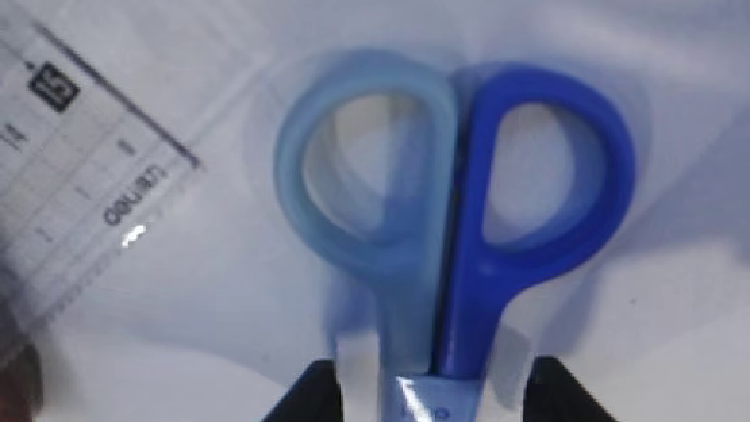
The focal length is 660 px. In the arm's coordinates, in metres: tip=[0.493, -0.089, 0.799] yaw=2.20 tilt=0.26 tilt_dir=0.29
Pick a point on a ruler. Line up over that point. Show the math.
Ruler: pixel (80, 157)
Spot straight below the gripper: (428, 379)
Gap right in the picture: about -0.046 m
Gap up in the picture: about 0.049 m
Picture right, in the arm's axes = (cos(yaw), sin(yaw)) = (cos(2.20), sin(2.20)) = (-0.589, 0.808)
Picture up, in the arm's axes = (-sin(yaw), cos(yaw)) = (-0.808, -0.589)
Move = gap right * picture right + gap up * picture up = -0.046 * (-0.589, 0.808) + 0.049 * (-0.808, -0.589) = (-0.012, -0.066) m
Goal = tip + move = (0.493, -0.089) + (-0.012, -0.066) = (0.481, -0.155) m
Length of the move = sqrt((-0.012)^2 + (-0.066)^2) = 0.067 m
Lined up before moving (within 0.02 m)? 0.067 >= 0.02, so no
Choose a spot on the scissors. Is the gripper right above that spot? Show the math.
Scissors: pixel (441, 318)
Spot straight below the gripper: (428, 379)
Gap right in the picture: about 0.001 m
Gap up in the picture: about 0.015 m
Picture right, in the arm's axes = (cos(yaw), sin(yaw)) = (cos(2.20), sin(2.20)) = (-0.589, 0.808)
Picture up, in the arm's axes = (-sin(yaw), cos(yaw)) = (-0.808, -0.589)
Move = gap right * picture right + gap up * picture up = 0.001 * (-0.589, 0.808) + 0.015 * (-0.808, -0.589) = (-0.013, -0.008) m
Goal = tip + move = (0.493, -0.089) + (-0.013, -0.008) = (0.480, -0.097) m
Length of the move = sqrt((-0.013)^2 + (-0.008)^2) = 0.015 m
Lined up (within 0.02 m)? 0.015 < 0.02, so yes
